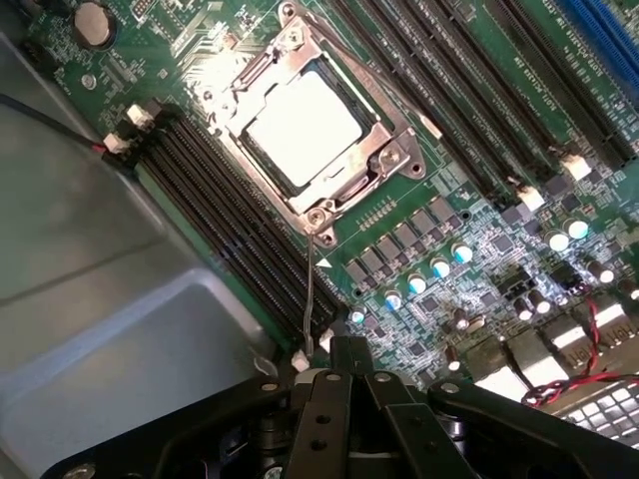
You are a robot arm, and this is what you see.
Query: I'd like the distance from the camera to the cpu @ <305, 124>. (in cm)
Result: Roughly 18.3 centimetres
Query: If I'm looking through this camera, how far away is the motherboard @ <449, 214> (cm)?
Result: Roughly 17.9 centimetres
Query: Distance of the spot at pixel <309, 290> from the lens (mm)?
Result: Roughly 207 millimetres
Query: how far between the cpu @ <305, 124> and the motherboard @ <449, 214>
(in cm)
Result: Roughly 7.9 centimetres
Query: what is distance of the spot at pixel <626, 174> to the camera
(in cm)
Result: Roughly 16.8 centimetres
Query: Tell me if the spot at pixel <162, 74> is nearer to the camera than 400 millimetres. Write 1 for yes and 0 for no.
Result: 1
